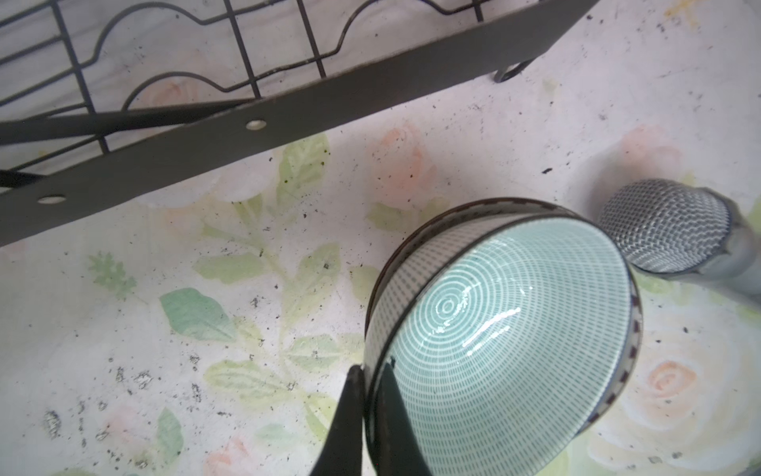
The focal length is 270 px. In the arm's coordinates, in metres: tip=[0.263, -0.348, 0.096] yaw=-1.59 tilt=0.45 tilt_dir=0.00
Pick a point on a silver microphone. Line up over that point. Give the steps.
Silver microphone: pixel (667, 226)
Going straight down, the gripper lands at: (370, 310)
Offset right in the picture ≈ 0.147 m
Offset up in the picture ≈ 0.051 m
Picture right, in the arm's axes = (cos(yaw), sin(yaw)) = (cos(-1.59), sin(-1.59)) = (-0.019, -1.000)
Picture up, in the arm's axes = (-sin(yaw), cos(yaw)) = (1.000, -0.019)
Move = offset right * picture right + offset up * picture up = 0.147 * (-0.019, -1.000) + 0.051 * (1.000, -0.019) = (0.048, -0.148) m
Target = tip + move = (0.263, -0.348) + (0.048, -0.148) = (0.311, -0.496) m
Length of the move = sqrt(0.048^2 + (-0.148)^2) = 0.156 m
Lined up to begin with (within 0.02 m)? 0.156 >= 0.02, so no
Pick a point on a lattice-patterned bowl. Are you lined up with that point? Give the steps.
Lattice-patterned bowl: pixel (506, 329)
Going straight down, the gripper lands at: (370, 310)
Offset right in the picture ≈ 0.067 m
Offset up in the picture ≈ 0.004 m
Picture right, in the arm's axes = (cos(yaw), sin(yaw)) = (cos(-1.59), sin(-1.59)) = (-0.019, -1.000)
Picture up, in the arm's axes = (-sin(yaw), cos(yaw)) = (1.000, -0.019)
Move = offset right * picture right + offset up * picture up = 0.067 * (-0.019, -1.000) + 0.004 * (1.000, -0.019) = (0.003, -0.067) m
Target = tip + move = (0.263, -0.348) + (0.003, -0.067) = (0.266, -0.415) m
Length of the move = sqrt(0.003^2 + (-0.067)^2) = 0.067 m
Lined up (within 0.02 m)? 0.067 >= 0.02, so no
